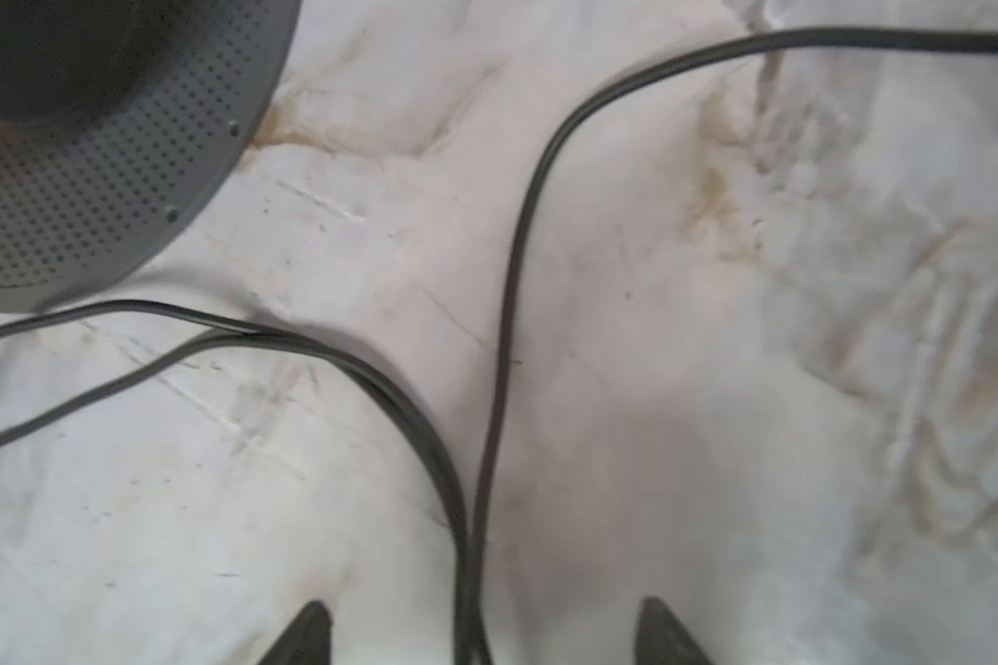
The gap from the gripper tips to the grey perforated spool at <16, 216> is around 19.0 cm.
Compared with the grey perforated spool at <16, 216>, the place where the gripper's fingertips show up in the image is lower.
